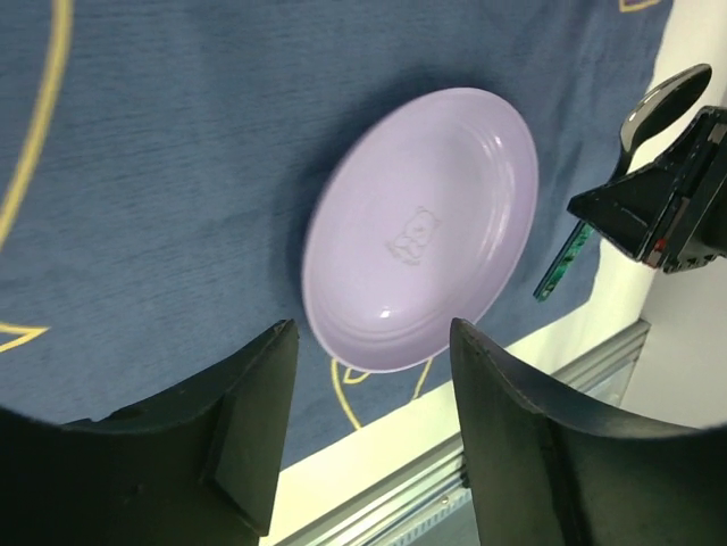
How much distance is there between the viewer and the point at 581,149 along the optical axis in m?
0.383

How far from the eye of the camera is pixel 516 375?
0.309 ft

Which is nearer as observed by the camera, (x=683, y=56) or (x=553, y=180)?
(x=553, y=180)

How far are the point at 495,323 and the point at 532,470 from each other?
375mm

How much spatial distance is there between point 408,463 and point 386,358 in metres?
0.195

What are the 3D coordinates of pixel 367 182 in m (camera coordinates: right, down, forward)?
(-0.001, -0.055, 0.267)

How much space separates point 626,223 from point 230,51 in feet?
0.904

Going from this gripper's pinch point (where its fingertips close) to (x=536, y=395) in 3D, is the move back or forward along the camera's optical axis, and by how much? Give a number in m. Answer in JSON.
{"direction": "back", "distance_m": 0.066}

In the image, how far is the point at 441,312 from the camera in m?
0.361

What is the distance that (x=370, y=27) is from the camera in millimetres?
227

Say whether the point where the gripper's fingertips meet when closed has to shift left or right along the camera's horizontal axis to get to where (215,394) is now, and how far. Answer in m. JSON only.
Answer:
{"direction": "left", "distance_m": 0.031}

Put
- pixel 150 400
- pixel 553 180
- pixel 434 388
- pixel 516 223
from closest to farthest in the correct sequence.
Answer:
1. pixel 150 400
2. pixel 516 223
3. pixel 553 180
4. pixel 434 388

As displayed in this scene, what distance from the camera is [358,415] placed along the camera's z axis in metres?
0.366

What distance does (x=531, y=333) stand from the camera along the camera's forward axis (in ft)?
1.623

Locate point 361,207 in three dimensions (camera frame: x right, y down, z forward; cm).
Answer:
(-0.5, -4.1, 27.4)

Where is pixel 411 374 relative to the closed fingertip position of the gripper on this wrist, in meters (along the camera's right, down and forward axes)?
(0.036, 0.068, 0.235)

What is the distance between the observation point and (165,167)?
20.4cm

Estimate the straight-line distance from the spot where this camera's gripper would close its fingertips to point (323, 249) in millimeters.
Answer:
127

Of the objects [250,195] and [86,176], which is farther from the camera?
[250,195]

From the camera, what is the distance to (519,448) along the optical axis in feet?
0.252

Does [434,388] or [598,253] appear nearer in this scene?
[434,388]

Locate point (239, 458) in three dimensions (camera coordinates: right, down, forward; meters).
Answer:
(-0.026, 0.037, 0.088)

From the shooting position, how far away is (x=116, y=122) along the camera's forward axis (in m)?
0.186

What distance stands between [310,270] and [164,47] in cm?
13.3

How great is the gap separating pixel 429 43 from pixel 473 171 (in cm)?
9.5

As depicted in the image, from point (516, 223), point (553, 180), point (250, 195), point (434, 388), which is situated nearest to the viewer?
point (250, 195)

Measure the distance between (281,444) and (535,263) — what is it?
0.359 metres
